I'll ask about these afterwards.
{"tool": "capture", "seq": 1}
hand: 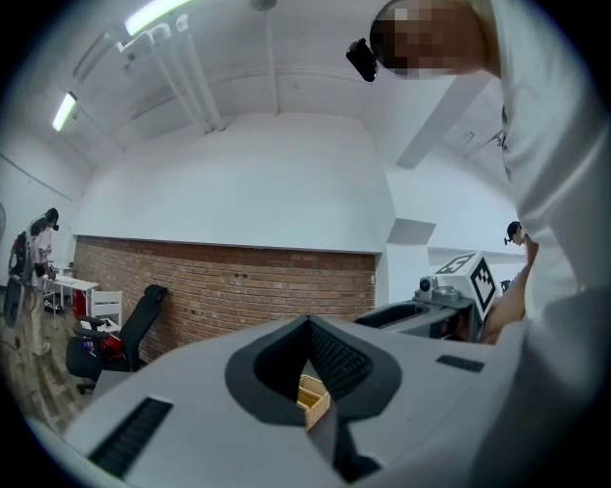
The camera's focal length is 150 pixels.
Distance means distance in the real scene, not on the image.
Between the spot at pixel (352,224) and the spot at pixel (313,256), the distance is 38.5 cm.
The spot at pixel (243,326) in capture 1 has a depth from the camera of 99.5 cm.
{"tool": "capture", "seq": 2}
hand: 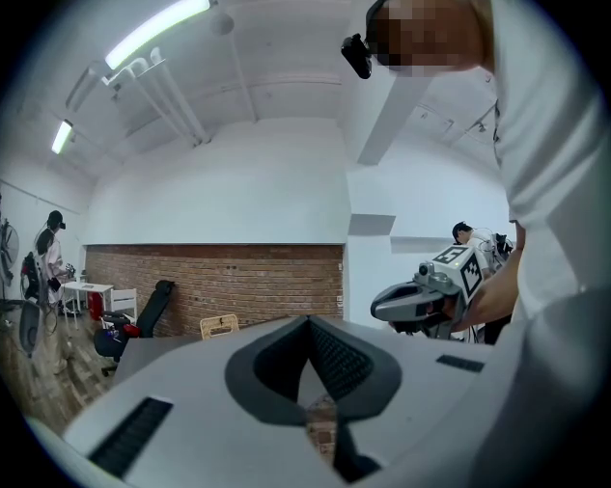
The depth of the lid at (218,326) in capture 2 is 54.5 cm.
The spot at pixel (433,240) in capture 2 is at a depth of 126.5 cm.
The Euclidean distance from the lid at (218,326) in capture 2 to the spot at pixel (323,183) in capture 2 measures 136.6 cm.
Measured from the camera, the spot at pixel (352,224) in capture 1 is 106.3 cm away.
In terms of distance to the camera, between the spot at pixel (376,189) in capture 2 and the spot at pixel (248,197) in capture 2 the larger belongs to the spot at pixel (248,197) in capture 2.
